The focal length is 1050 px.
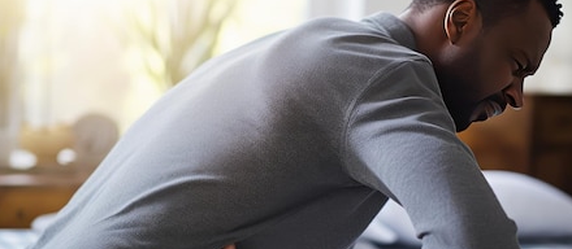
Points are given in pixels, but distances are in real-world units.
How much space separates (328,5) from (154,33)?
684 mm

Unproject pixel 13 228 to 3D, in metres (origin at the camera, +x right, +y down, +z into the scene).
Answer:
(-0.87, 0.33, 3.36)

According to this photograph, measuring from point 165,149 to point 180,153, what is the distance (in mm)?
29

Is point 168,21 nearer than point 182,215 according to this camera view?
No

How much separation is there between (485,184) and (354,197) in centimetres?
22

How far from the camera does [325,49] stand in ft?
3.77

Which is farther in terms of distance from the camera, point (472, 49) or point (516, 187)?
point (516, 187)

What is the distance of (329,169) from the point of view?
3.74 ft

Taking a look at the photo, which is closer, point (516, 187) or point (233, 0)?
point (516, 187)

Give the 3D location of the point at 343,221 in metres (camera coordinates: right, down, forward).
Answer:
(0.07, 0.12, 1.25)

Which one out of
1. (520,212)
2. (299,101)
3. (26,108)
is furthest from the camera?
(26,108)

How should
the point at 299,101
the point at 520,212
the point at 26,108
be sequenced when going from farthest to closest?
1. the point at 26,108
2. the point at 520,212
3. the point at 299,101

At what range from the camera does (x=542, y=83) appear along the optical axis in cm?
418

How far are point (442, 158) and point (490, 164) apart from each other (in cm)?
298

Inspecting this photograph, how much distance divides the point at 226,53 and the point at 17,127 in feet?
8.16

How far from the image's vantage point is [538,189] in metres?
3.13

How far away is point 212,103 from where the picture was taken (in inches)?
48.6

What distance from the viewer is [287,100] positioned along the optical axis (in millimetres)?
1141

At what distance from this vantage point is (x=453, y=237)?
1.00 meters

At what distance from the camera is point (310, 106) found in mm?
1119

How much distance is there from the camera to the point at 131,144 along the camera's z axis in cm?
135

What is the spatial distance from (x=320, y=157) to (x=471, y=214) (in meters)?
0.20

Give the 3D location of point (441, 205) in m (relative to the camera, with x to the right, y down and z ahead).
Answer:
(0.15, 0.08, 1.00)
